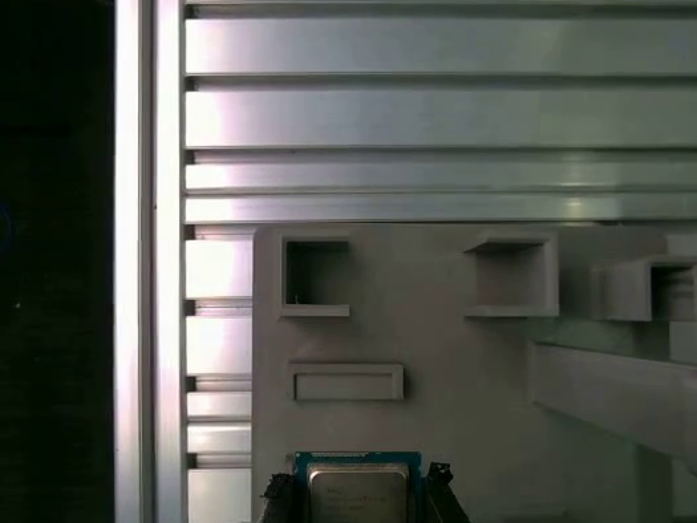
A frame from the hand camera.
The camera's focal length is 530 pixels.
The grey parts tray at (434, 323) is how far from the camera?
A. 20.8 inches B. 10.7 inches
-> B. 10.7 inches
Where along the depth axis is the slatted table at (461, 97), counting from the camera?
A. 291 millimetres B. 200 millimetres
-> A. 291 millimetres
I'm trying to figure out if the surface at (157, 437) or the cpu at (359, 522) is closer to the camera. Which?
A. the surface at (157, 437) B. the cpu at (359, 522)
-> B. the cpu at (359, 522)
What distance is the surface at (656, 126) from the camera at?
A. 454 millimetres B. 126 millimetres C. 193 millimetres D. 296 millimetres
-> D. 296 millimetres
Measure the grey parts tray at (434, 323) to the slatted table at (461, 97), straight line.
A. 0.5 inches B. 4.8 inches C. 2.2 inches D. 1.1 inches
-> B. 4.8 inches
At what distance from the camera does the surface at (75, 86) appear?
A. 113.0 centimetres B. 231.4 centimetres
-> A. 113.0 centimetres
